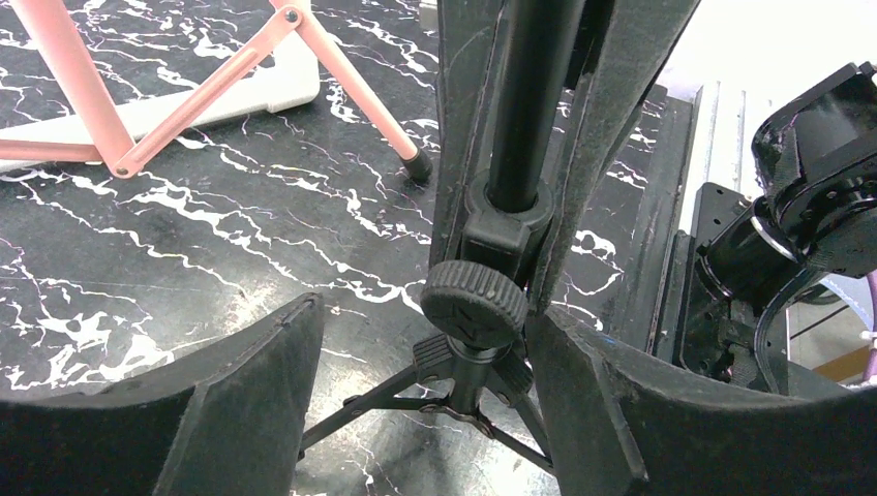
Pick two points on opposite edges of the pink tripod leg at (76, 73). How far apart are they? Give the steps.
Real span ≈ 2.0 cm
Endpoints: (59, 84), (93, 64)
Span in the image = √((93 − 59)² + (84 − 64)²) = 39 px
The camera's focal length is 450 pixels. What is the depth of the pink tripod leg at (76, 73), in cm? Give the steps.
Distance from the camera = focal length × real span / span in the image = 450 × 2.0 / 39 = 23.1 cm
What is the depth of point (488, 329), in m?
0.098
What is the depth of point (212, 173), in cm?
33.0
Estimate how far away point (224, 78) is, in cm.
24.0
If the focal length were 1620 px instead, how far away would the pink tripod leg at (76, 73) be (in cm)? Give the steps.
Distance from the camera = focal length × real span / span in the image = 1620 × 2.0 / 39 = 83.1 cm
